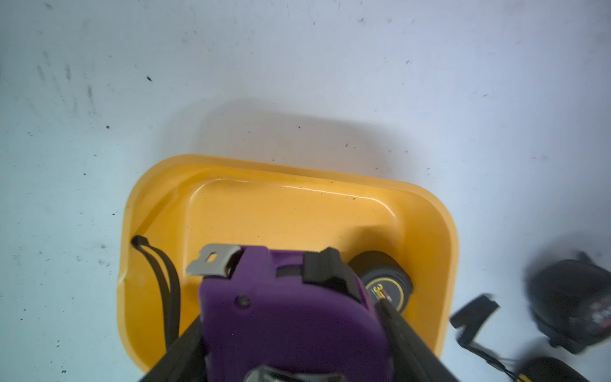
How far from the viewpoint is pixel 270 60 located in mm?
208

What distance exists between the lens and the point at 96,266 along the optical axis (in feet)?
0.71

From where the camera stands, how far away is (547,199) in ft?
0.75

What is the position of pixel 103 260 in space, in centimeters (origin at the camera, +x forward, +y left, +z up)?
(21.7, 20.1, -6.9)

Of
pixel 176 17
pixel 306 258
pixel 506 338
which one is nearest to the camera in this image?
pixel 306 258

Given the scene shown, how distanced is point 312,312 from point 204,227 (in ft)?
0.59

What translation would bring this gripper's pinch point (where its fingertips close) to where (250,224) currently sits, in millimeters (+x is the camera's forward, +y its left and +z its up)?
(120, 52, 17)

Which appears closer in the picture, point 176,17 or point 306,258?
point 306,258

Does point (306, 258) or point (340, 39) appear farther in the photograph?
point (340, 39)

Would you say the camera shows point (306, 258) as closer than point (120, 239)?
Yes

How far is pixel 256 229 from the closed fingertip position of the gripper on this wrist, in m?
0.13

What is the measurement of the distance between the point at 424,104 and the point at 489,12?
0.10 meters

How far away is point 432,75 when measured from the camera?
0.702 feet

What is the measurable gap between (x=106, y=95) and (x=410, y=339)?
292 millimetres

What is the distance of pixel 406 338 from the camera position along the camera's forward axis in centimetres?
7.0

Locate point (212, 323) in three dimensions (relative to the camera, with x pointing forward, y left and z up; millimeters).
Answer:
(66, 27, -39)

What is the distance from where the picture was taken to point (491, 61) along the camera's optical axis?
215mm

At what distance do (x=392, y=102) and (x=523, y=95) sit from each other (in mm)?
136

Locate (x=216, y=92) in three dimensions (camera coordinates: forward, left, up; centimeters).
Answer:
(20.8, 8.3, 8.8)

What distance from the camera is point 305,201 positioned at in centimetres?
21.5

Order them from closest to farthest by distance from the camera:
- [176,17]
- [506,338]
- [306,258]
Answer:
1. [306,258]
2. [176,17]
3. [506,338]

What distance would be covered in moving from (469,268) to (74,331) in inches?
16.60

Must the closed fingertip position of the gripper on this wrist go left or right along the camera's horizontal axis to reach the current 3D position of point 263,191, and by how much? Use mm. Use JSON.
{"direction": "left", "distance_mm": 38}

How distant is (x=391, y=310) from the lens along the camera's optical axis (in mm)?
85

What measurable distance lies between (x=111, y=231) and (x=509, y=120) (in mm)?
419

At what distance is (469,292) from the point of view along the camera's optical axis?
233 mm

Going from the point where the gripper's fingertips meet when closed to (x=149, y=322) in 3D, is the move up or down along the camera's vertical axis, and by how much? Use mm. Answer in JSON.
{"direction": "down", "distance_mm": 51}
